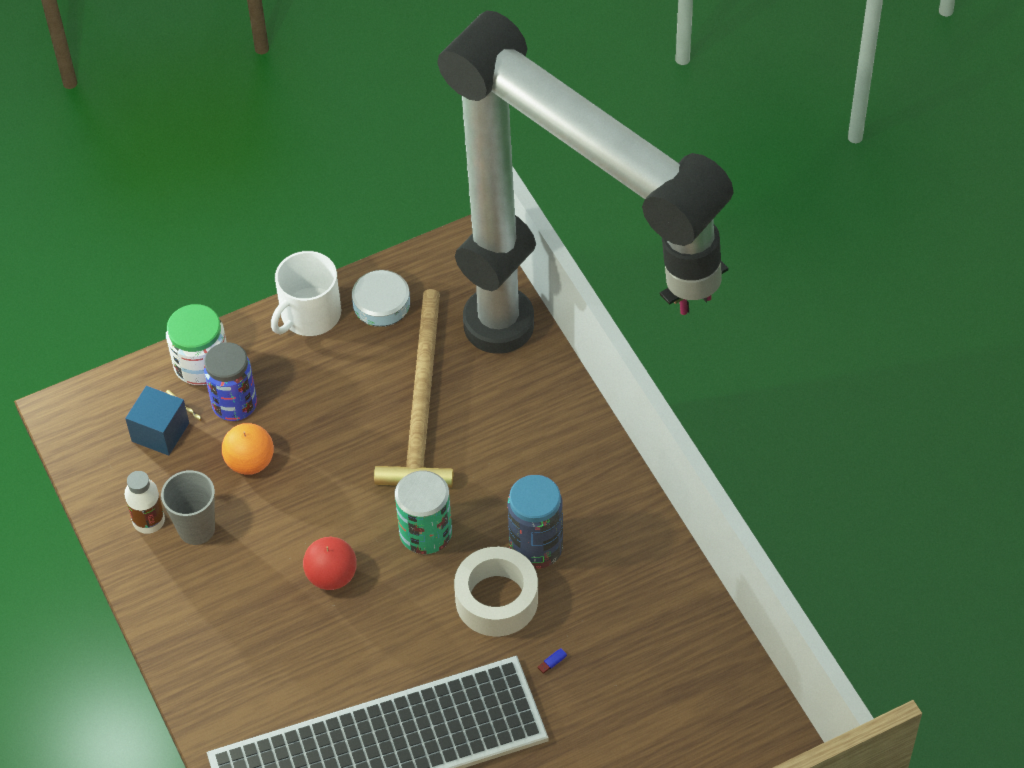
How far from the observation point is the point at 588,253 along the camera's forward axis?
180.18 inches

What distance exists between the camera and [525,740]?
10.750ft

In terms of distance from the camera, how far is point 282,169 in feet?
15.44

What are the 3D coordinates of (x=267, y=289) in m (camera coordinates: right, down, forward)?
(-0.449, -0.174, 4.546)

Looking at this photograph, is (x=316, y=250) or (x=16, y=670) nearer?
(x=16, y=670)

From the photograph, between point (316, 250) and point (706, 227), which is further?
point (316, 250)

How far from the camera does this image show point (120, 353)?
4473mm

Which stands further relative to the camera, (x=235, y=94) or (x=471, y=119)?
(x=235, y=94)

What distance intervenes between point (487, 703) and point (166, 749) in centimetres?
91.1

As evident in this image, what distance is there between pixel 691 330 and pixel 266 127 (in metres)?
0.94

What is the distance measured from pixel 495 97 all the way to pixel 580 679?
2.590ft

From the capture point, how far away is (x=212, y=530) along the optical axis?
3468 mm

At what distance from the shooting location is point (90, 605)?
13.716 feet

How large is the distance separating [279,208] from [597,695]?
1.62 m

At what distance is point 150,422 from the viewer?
11.538ft

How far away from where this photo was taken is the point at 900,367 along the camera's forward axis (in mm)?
4418

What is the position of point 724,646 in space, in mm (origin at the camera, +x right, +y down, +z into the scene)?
(289, 357, 3364)

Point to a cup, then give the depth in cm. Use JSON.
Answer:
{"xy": [190, 505], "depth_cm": 348.1}

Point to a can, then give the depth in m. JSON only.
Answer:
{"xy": [381, 298], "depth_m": 3.664}
